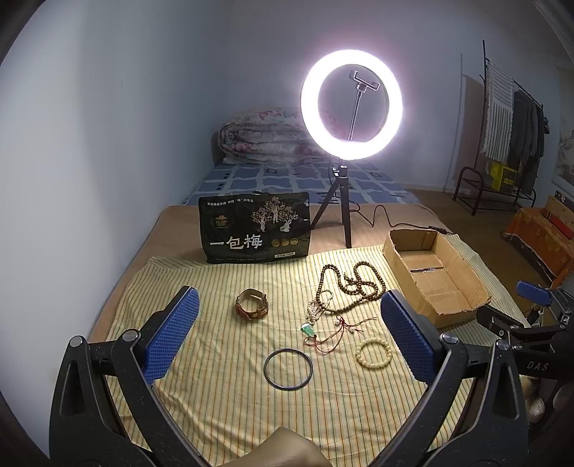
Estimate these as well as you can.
Where along the depth axis is the black snack bag at [254, 230], counting from the camera, in cm? A rough figure will do. Reply in plain English.
That's 46 centimetres.

Where along the depth axis is the yellow striped cloth at [222, 377], counting from the camera, in cm? A rough figure will do. Reply in plain English.
That's 25 centimetres.

Where along the depth axis is point [439, 154], counting from the camera, in cm? A rough figure will do. Reply in plain English.
That's 171 centimetres.

Where along the depth axis is point [250, 179], counting from the camera, in cm? A rough figure will do. Reply in plain English.
That's 99 centimetres.

Where along the depth axis is point [358, 72], counting from the camera, in cm? A rough figure will do. Reply in plain English.
That's 37 centimetres.

Where along the depth axis is point [410, 90], counting from the camera, in cm? A rough figure will do. Reply in plain English.
That's 142 centimetres.

Depth reading at point [132, 122], in cm? A rough figure will do. Reply in plain English.
42 centimetres, roughly.

need distance the yellow striped cloth at [222, 377] to the black snack bag at [254, 230]
Use cm. A rough figure will do. Reply in plain English.
Close to 29 centimetres.

